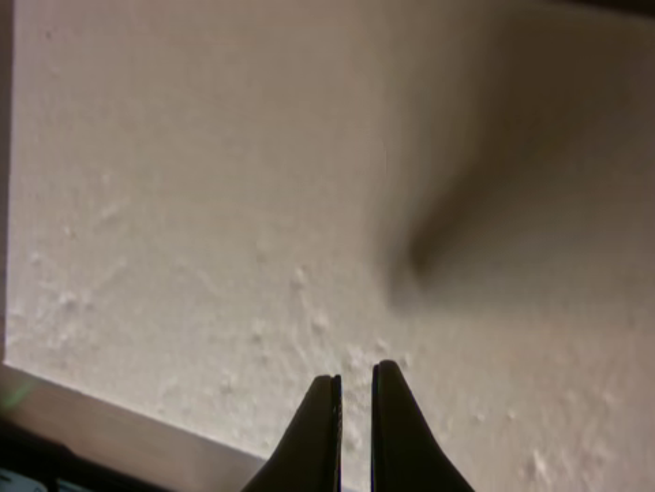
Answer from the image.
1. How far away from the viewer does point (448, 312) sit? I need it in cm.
It's about 12.1 cm away.
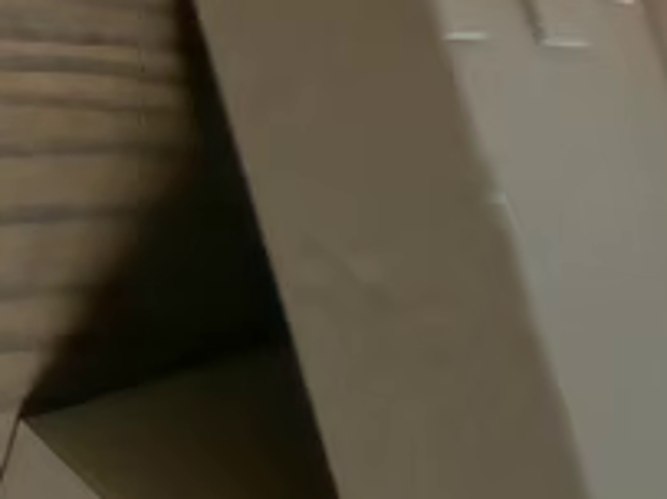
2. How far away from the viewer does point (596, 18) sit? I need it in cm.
It's about 28.2 cm away.
